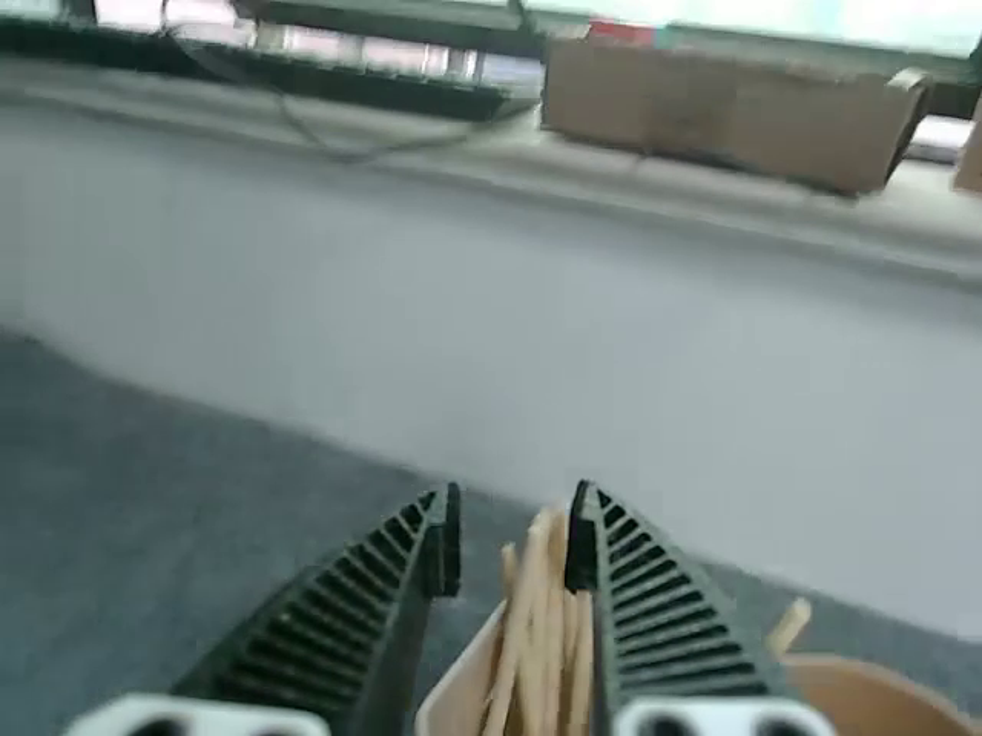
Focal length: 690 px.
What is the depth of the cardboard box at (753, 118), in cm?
33.0
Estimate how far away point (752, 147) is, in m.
0.34
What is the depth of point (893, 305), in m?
0.37
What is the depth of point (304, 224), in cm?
49.4
